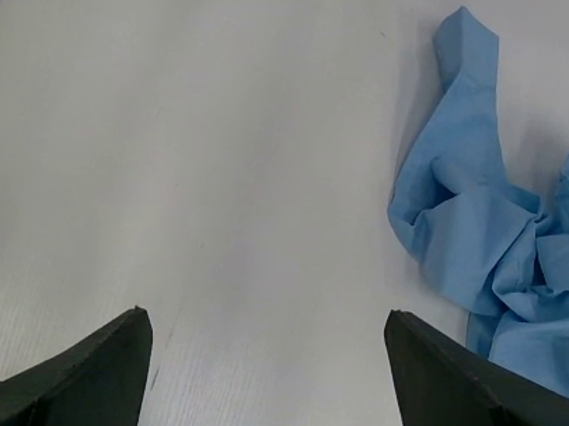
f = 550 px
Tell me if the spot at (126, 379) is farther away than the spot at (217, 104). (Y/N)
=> N.
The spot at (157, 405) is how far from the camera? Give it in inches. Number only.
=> 16.3
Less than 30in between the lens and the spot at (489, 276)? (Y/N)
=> Y.
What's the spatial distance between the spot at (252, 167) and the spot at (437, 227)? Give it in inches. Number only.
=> 6.8
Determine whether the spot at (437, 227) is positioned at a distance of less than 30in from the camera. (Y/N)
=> Y.
